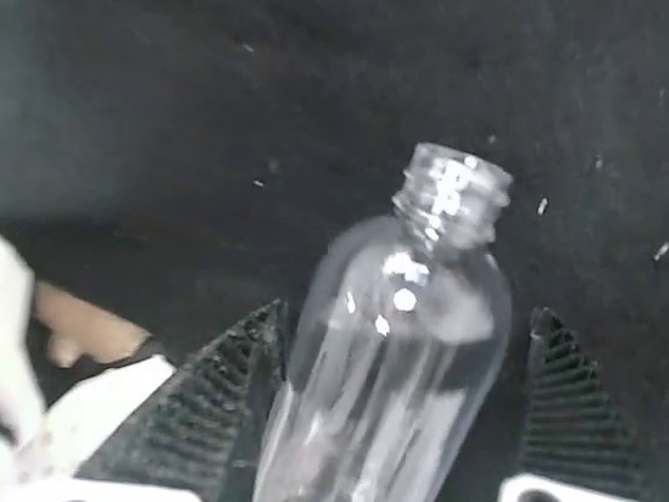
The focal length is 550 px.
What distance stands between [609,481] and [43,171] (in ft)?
0.46

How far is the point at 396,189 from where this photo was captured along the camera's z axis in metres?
0.13

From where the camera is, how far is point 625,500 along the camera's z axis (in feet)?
0.26

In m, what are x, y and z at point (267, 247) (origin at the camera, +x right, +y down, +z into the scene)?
(-0.017, -0.001, 0.138)

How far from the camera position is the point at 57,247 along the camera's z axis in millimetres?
146

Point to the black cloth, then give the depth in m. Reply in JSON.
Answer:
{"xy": [105, 61], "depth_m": 0.129}

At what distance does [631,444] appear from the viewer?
3.40 inches

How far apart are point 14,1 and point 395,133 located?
93mm

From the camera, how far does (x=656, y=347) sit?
0.13 meters

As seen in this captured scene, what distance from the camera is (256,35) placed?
0.402 ft

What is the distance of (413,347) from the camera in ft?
0.36

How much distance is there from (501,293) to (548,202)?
0.02 meters

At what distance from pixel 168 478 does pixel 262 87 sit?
0.08 meters

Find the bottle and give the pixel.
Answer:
[384, 378]

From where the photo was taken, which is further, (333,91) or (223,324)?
(223,324)

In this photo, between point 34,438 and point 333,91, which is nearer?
point 333,91

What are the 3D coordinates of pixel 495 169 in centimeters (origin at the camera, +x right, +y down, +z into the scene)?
(3.6, -1.8, 12.3)

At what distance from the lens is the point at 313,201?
132mm
